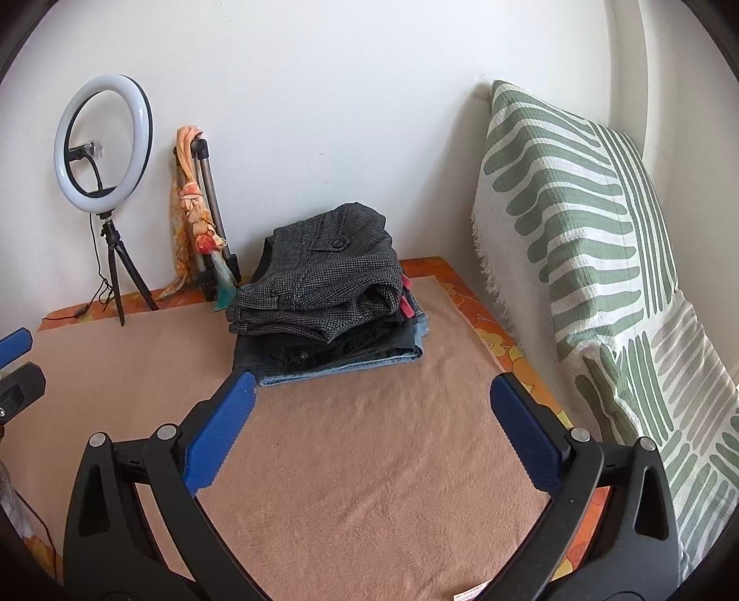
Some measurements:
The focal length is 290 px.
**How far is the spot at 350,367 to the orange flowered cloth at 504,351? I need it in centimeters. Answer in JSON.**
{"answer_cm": 23.4}

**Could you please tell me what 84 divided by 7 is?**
12

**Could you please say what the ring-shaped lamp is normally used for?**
Lighting photos and videos

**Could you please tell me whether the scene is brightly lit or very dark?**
Brightly lit

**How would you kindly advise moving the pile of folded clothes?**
Support it from underneath, keeping it level

